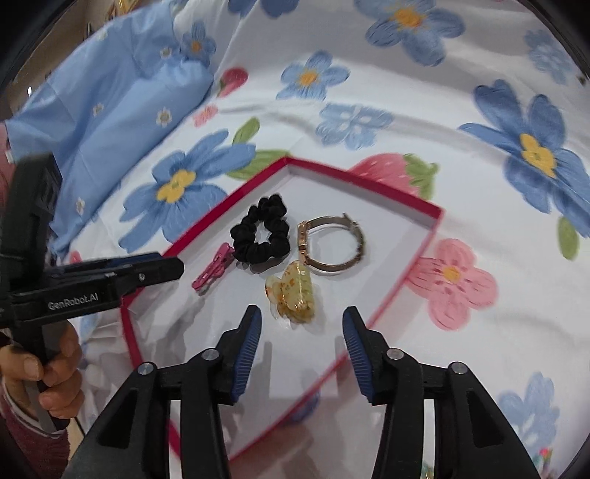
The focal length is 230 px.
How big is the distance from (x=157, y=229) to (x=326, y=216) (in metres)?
0.24

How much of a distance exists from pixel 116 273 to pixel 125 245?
0.765 feet

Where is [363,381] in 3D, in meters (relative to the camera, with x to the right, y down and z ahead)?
(0.025, 0.051, 0.077)

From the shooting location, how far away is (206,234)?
252mm

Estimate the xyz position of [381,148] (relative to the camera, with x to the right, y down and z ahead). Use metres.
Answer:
(0.105, -0.136, 0.259)

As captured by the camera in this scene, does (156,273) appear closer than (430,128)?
Yes

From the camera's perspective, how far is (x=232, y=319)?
0.617 ft

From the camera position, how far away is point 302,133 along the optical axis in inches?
12.55

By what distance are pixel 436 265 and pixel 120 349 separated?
12.68 inches

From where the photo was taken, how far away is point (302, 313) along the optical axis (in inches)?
6.67

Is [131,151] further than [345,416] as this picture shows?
Yes

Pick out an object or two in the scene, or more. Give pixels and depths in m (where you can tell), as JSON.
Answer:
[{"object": "black scrunchie", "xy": [260, 235], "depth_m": 0.234}, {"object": "pink hair clip", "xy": [214, 272], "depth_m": 0.216}, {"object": "red-rimmed white tray", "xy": [438, 216], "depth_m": 0.169}, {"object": "gold bangle watch", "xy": [332, 243]}, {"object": "blue pillow", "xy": [110, 107]}]

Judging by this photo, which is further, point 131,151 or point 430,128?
point 131,151

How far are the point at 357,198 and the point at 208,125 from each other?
1.281 feet

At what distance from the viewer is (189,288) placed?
218 millimetres

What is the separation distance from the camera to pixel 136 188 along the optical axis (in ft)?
1.23

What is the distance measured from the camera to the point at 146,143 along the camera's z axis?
429 mm

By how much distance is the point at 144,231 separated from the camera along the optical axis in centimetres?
29.2
